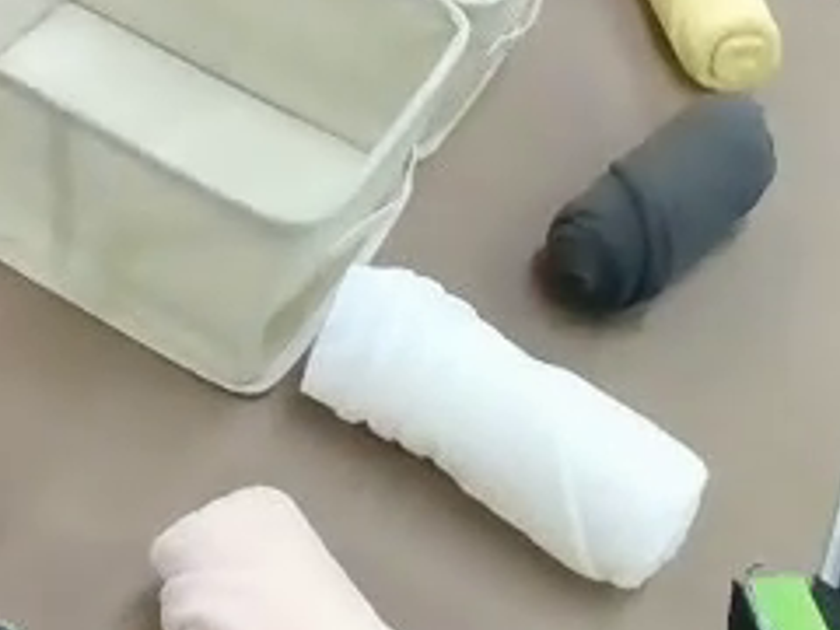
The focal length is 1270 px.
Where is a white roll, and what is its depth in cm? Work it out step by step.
Location: (551, 449)
Edge pixels: (330, 315), (684, 541)
Apparent span = sqrt((684 - 330)^2 + (541 - 315)^2) = 420 px
Real span ≈ 21.2 cm
Depth = focal length * real span / apparent span = 1270 * 21.2 / 420 = 64.1 cm
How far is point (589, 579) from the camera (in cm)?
64.8
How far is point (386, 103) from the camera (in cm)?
77.0
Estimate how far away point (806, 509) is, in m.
0.703
